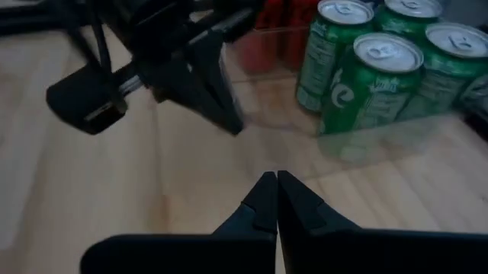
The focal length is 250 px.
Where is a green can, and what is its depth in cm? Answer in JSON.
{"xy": [377, 80], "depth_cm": 21.2}
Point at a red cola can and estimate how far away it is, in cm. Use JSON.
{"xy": [261, 48], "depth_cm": 35.3}
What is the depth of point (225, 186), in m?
0.27
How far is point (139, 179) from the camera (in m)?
0.27
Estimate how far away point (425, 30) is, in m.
0.23
